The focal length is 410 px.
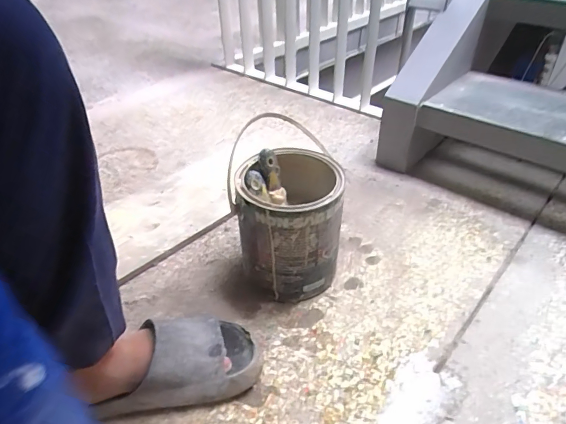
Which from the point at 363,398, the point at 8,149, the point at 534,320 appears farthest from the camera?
the point at 534,320

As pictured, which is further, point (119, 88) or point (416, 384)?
point (119, 88)

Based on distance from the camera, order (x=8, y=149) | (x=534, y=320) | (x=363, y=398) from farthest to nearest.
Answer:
(x=534, y=320), (x=363, y=398), (x=8, y=149)

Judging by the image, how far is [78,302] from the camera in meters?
0.38

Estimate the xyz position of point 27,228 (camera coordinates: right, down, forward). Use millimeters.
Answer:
(-195, 13, 314)

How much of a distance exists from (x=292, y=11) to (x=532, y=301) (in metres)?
1.47

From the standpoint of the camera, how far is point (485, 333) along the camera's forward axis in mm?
609

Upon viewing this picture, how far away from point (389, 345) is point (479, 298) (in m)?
0.18

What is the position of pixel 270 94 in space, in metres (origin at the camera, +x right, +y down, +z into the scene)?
(-0.041, -0.378, 1.313)

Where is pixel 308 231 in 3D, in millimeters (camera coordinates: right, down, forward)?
(36, 27, 571)

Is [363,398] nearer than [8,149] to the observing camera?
No

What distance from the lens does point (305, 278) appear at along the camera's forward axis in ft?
2.08

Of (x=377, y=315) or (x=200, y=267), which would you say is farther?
(x=200, y=267)

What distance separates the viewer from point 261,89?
134.9 centimetres

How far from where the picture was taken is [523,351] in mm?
584

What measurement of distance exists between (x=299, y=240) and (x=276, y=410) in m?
0.22

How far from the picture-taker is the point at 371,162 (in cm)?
98.2

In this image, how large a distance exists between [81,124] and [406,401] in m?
0.49

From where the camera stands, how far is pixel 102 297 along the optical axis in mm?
408

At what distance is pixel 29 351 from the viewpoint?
0.28 m

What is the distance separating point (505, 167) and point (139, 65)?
53.14 inches

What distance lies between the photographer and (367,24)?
2037 millimetres

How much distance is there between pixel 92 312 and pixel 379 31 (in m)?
2.17
